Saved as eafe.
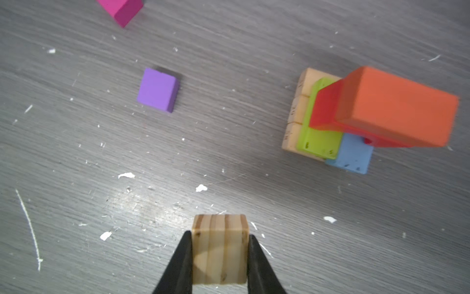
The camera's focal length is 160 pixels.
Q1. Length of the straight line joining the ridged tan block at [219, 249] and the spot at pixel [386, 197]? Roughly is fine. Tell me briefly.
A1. roughly 19 centimetres

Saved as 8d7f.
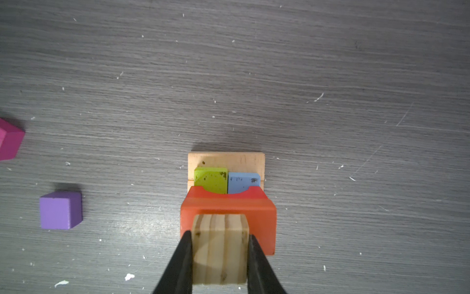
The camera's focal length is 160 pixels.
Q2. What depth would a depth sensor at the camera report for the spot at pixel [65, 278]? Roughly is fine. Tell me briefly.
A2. The camera is 18 centimetres from the spot at pixel [65, 278].

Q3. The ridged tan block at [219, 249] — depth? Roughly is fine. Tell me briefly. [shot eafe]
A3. 8 centimetres or so.

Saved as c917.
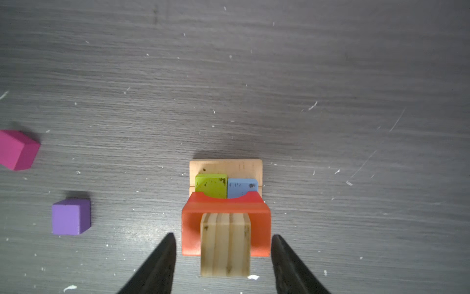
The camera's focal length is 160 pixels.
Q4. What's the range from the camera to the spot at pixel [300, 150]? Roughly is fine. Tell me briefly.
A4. About 18 centimetres.

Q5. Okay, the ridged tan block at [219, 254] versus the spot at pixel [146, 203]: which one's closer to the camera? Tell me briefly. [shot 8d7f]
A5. That would be the ridged tan block at [219, 254].

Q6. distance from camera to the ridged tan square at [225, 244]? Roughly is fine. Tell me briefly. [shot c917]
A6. 9 centimetres or so.

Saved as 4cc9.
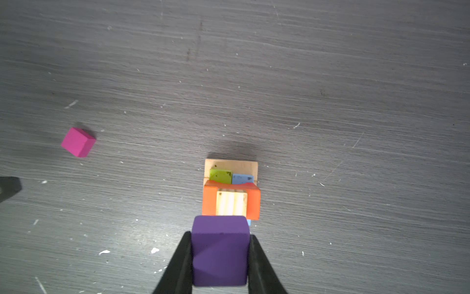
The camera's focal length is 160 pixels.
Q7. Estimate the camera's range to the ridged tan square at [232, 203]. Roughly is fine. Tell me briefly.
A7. About 15 centimetres.

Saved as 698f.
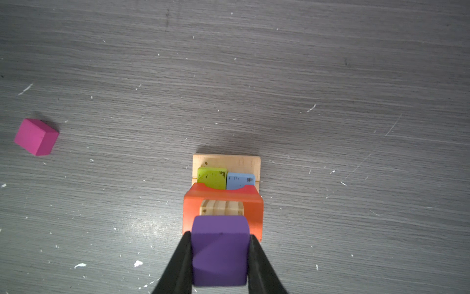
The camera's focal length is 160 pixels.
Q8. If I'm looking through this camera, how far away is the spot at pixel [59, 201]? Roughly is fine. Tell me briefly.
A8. Roughly 21 centimetres from the viewpoint.

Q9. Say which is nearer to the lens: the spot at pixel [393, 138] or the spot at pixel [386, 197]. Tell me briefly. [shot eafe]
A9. It's the spot at pixel [393, 138].

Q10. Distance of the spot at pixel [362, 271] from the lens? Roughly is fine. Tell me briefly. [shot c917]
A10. Around 18 centimetres.

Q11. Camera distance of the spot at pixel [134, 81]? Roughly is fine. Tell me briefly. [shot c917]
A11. That's 18 centimetres.

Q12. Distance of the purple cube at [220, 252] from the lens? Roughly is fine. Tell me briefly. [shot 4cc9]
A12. Approximately 8 centimetres.

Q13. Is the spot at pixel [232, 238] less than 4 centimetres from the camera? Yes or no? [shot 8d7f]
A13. no

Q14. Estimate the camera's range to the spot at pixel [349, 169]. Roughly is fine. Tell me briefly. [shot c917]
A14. I'd say 18 centimetres.

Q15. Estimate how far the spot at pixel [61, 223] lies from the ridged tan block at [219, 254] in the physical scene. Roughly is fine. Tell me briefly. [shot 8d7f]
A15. Around 18 centimetres, point to point.

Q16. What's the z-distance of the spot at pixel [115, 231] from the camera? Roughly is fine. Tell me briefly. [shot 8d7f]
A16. Estimated at 18 centimetres.

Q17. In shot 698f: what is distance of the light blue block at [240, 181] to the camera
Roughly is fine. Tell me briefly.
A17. That's 16 centimetres.

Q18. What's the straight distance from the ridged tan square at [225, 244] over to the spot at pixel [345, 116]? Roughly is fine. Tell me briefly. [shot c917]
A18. Somewhere around 17 centimetres.

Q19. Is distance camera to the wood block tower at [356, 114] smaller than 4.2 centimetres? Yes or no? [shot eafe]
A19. no

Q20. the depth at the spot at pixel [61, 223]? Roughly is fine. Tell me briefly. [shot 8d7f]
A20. It's roughly 16 centimetres from the lens.

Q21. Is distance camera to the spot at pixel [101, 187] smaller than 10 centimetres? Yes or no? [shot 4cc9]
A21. no

